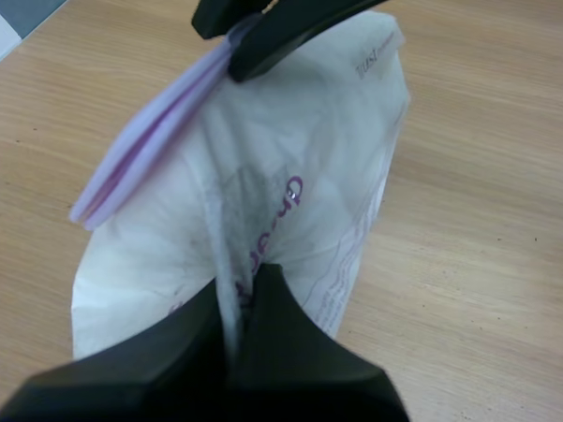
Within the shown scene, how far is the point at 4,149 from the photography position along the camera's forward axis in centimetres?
23.5

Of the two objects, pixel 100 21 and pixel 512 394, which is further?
pixel 100 21

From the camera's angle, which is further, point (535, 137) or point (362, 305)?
point (535, 137)

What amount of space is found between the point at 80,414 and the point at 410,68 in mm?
318

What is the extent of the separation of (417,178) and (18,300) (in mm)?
242

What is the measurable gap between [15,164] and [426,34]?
0.335 m

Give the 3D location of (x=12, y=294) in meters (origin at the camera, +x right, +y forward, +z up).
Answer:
(-0.139, 0.191, -0.043)

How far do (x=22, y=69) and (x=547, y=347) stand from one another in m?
0.386

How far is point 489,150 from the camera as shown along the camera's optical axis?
0.844 ft

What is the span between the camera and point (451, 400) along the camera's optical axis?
176 mm

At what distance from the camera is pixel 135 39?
295 mm

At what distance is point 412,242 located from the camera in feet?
0.715

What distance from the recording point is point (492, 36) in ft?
1.061

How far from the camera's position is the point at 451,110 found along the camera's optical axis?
275 millimetres

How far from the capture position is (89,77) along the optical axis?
272 millimetres

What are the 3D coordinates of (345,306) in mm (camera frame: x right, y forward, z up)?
(34, 191, -51)

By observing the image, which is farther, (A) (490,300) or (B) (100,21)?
(B) (100,21)

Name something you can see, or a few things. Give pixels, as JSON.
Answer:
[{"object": "white film", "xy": [306, 206]}, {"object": "lid", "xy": [157, 145]}]
